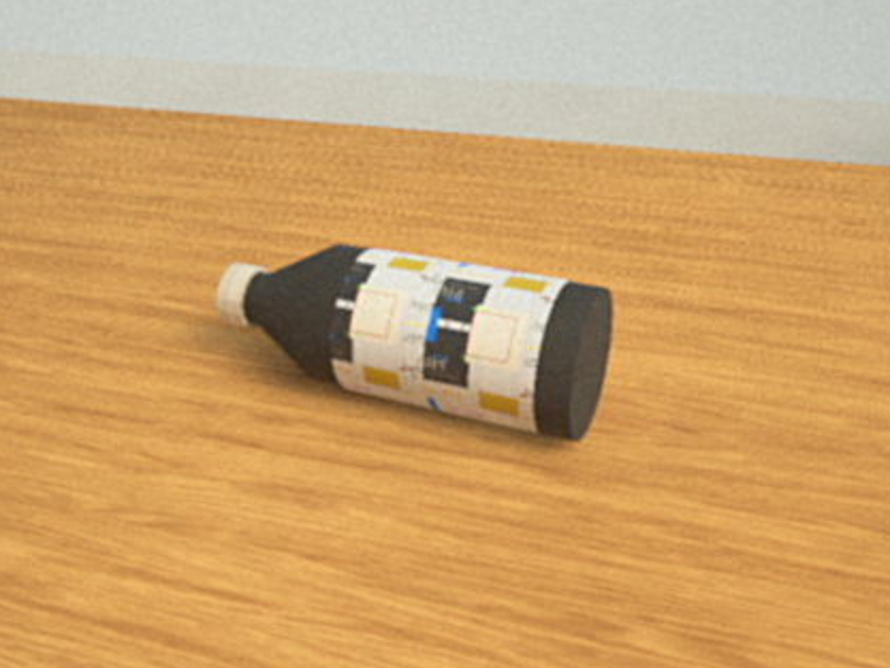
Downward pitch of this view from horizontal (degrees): 24 degrees
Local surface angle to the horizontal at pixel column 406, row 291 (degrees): 37 degrees
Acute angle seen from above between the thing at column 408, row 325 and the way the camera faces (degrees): 69 degrees
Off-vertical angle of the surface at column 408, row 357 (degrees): 4 degrees
